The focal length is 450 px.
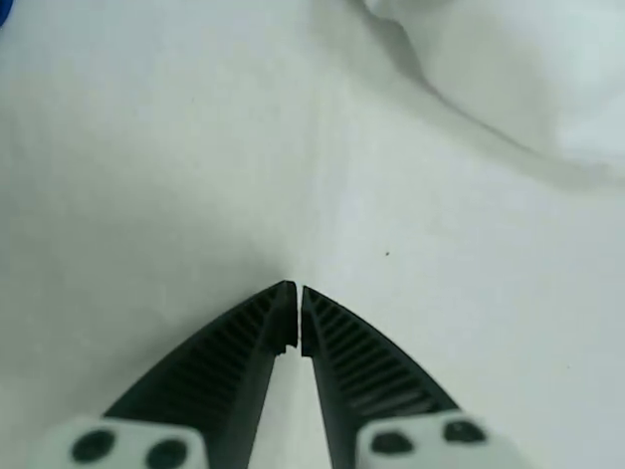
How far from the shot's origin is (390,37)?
0.433ft

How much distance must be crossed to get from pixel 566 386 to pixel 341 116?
0.124 metres

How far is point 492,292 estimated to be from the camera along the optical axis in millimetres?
147

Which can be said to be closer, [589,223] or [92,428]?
[92,428]

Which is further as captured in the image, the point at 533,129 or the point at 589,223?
the point at 589,223

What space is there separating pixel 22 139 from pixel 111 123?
0.020 meters

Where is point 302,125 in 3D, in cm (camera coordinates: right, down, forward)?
(-0.3, -3.1, 12.7)

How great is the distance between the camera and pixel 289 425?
0.425ft

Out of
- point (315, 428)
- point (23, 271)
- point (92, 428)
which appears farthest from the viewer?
point (315, 428)

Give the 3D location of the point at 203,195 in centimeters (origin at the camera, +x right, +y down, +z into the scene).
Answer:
(-2.9, -1.0, 12.0)

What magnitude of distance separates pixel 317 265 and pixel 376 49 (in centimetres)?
6.5

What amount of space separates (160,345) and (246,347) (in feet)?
0.099

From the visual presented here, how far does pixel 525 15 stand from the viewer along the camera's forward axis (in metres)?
0.112

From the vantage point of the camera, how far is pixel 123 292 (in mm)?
116

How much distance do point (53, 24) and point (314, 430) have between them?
0.415 ft

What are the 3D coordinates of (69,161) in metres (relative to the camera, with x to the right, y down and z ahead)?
(-0.059, -0.018, 0.111)

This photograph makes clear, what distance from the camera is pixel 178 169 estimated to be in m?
0.118

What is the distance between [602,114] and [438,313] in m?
0.078

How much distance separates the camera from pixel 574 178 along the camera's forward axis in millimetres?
153

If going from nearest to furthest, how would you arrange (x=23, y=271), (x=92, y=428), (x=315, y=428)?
(x=92, y=428) → (x=23, y=271) → (x=315, y=428)

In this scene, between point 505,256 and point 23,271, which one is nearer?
point 23,271

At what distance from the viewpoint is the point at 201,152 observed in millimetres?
119

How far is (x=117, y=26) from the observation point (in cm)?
11.2
